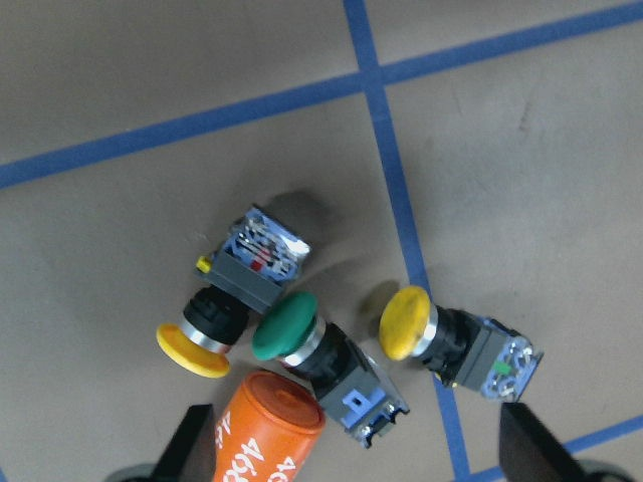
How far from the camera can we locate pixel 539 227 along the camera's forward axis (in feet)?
0.831

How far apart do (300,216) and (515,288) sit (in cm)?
12.7

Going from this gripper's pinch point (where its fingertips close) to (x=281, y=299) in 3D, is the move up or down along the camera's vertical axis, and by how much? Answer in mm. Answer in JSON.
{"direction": "up", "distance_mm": 28}

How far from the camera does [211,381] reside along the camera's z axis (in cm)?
24.4

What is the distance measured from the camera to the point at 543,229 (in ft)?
0.833

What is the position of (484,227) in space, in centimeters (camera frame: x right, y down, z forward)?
(8.5, -0.7, 24.9)

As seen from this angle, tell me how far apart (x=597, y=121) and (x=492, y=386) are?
0.150m

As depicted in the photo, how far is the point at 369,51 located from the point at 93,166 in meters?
0.140

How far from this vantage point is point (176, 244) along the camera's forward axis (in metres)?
0.228

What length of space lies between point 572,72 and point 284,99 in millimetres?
149

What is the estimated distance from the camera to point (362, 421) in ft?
0.717

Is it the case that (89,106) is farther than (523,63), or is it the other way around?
(523,63)

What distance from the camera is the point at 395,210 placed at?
0.240 m

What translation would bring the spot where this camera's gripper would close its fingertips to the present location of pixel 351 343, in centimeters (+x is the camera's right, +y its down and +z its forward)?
(0.1, -0.6, 7.3)

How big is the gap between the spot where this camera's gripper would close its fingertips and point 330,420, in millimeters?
106

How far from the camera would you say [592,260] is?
26.2 centimetres

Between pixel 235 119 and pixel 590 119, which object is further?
pixel 590 119

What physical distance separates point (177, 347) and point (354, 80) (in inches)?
5.86

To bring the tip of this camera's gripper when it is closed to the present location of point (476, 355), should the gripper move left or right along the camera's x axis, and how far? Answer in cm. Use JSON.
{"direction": "right", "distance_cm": 6.2}

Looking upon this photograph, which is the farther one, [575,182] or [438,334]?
[575,182]

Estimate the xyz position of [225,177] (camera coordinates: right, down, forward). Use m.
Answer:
(-0.049, -0.031, 0.225)

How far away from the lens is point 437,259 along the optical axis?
0.248 metres

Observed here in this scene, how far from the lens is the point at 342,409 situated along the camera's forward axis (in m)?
0.216

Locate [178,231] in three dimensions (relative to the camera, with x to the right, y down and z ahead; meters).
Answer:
(-0.072, -0.004, 0.227)

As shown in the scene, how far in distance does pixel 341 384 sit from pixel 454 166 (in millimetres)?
123
